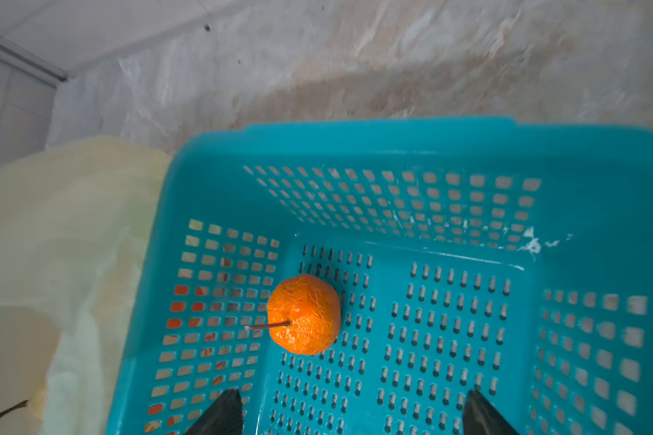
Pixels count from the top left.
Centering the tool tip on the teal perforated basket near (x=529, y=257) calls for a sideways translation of 113 millimeters right.
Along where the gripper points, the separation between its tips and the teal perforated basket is 96 millimeters.
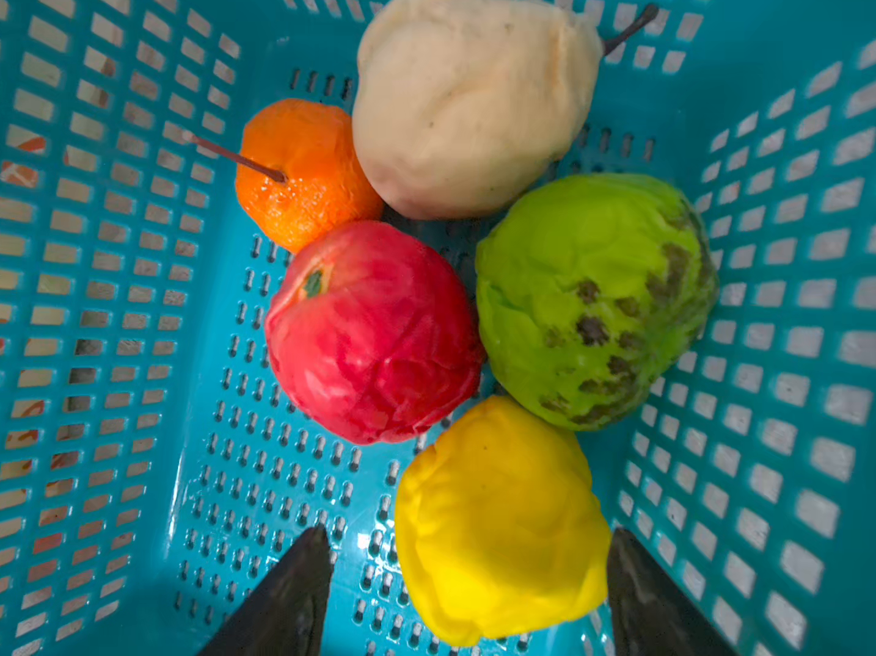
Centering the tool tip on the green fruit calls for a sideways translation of 32 millimeters right.
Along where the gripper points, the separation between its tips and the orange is 93 millimeters.
